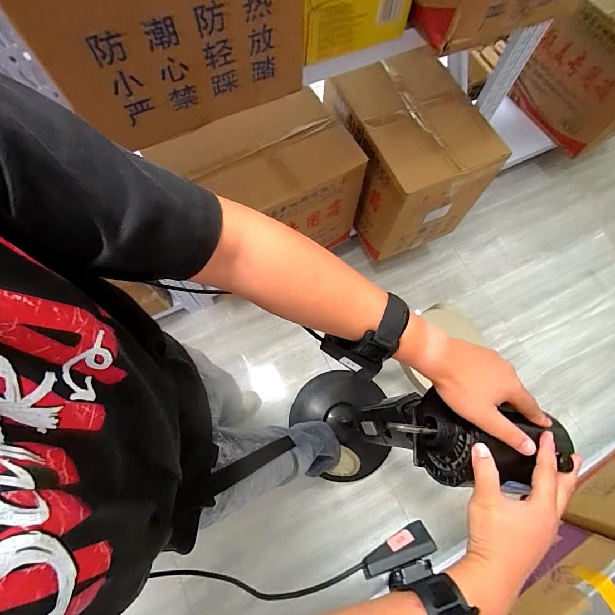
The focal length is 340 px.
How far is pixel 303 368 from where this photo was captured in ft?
4.547

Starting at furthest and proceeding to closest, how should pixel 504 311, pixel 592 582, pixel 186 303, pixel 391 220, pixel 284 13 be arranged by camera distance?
pixel 504 311
pixel 186 303
pixel 391 220
pixel 592 582
pixel 284 13

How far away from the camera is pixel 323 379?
52.88 inches

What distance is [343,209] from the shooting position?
1176 mm

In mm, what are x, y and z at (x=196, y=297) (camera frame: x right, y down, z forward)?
(-449, -39, 1377)

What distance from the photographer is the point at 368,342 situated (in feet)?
1.033

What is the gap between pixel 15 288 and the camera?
0.186 meters

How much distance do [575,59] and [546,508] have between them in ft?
6.934

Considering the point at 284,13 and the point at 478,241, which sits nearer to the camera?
the point at 284,13

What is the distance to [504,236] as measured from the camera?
1.714 metres

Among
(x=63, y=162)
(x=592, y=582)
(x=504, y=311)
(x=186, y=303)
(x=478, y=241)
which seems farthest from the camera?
(x=478, y=241)

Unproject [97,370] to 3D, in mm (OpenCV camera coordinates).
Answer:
(-156, 47, 253)

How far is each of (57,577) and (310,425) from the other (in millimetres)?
985

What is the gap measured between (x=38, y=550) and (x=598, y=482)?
4.692 feet

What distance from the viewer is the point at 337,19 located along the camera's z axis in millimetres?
651

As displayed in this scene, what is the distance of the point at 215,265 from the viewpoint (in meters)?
0.285

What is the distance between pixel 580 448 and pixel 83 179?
5.804 ft

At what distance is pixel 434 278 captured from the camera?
1579 mm

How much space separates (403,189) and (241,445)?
2.820ft

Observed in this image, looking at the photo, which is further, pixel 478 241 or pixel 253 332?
pixel 478 241

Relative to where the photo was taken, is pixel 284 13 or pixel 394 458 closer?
pixel 284 13

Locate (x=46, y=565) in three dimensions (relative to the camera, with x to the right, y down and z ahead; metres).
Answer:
(-0.143, 0.142, 0.185)

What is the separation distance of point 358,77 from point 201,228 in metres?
1.252
